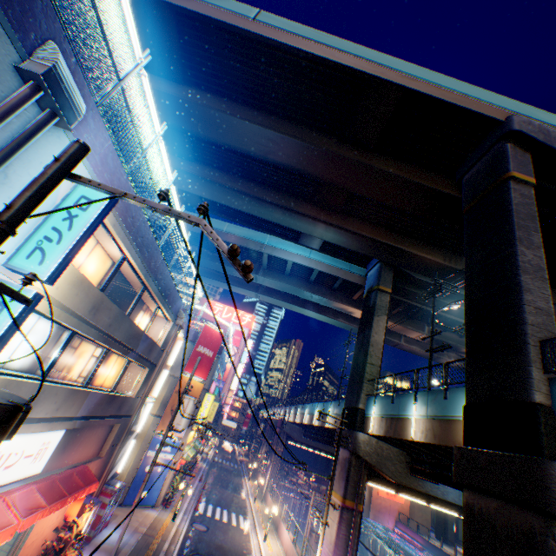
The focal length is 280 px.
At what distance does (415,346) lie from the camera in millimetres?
39906

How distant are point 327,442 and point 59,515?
101ft

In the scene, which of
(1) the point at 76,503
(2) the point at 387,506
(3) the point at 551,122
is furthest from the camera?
(2) the point at 387,506

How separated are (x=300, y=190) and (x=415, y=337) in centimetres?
2531

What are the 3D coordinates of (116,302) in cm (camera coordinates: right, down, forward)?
(-721, 111, 1244)

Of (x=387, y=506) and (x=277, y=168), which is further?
(x=387, y=506)

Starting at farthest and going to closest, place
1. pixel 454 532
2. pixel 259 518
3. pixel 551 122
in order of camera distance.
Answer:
pixel 454 532 > pixel 259 518 > pixel 551 122

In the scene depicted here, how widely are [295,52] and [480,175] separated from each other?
12630mm

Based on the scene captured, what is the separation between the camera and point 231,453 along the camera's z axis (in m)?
62.0

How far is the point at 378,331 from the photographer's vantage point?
2444cm

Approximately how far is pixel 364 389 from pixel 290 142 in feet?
63.5

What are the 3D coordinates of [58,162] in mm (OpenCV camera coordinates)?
(-2635, -1383, 3340)

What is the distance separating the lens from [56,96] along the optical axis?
200 inches

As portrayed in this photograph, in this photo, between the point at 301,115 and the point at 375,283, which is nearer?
the point at 301,115

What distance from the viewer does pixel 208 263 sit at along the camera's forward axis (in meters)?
36.4

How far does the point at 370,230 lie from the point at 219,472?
39.6 meters

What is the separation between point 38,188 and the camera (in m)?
3.17

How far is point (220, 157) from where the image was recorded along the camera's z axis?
2400cm

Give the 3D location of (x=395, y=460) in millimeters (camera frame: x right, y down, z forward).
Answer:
(8297, 12889, 19594)

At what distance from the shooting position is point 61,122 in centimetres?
545

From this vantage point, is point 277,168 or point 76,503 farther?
point 277,168

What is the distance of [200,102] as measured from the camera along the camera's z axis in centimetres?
1870

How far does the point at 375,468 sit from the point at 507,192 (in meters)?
19.3
